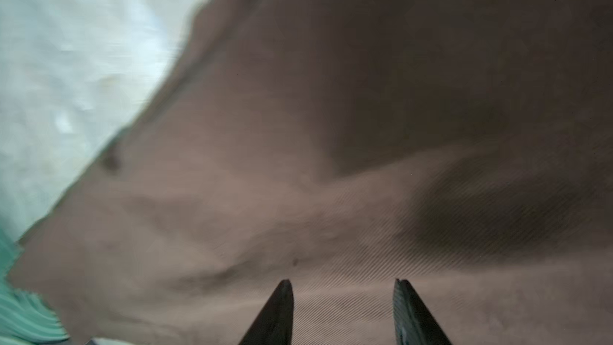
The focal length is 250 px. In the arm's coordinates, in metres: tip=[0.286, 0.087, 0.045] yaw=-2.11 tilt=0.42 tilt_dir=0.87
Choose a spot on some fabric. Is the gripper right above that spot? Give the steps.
Fabric: at (415, 110)
Where the gripper would land: (371, 225)
Gap right in the image ≈ 0.015 m
Gap up in the image ≈ 0.058 m
Image right, in the arm's axes = (cos(yaw), sin(yaw)) = (cos(-2.11), sin(-2.11)) = (-0.513, -0.858)
Image up, in the arm's axes = (-sin(yaw), cos(yaw)) = (0.858, -0.513)
Move = gap right × image right + gap up × image up = 0.015 × (-0.513, -0.858) + 0.058 × (0.858, -0.513) = (0.042, -0.043) m
Goal = tip + move = (0.286, 0.087) + (0.042, -0.043) = (0.328, 0.044) m
Distance to move = √(0.042² + (-0.043)²) = 0.060 m
Lined up (within 0.02 m)? 0.060 ≥ 0.02, so no
